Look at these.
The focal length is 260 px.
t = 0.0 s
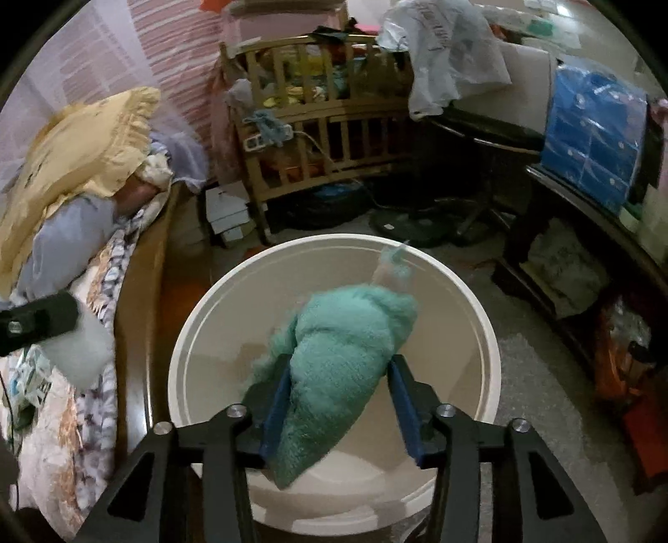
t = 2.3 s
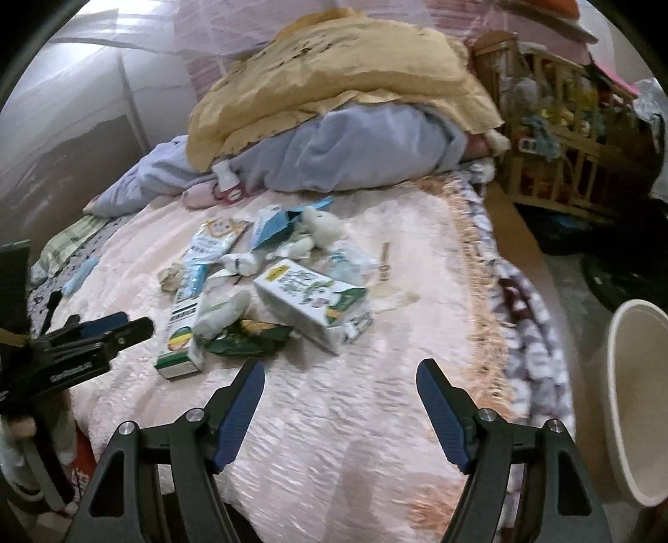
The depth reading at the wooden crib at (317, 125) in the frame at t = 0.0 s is 80.6 cm.
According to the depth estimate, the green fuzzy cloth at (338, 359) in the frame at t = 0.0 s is 9.7 cm from the camera.
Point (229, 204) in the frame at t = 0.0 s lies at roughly 98.3 cm from the camera.
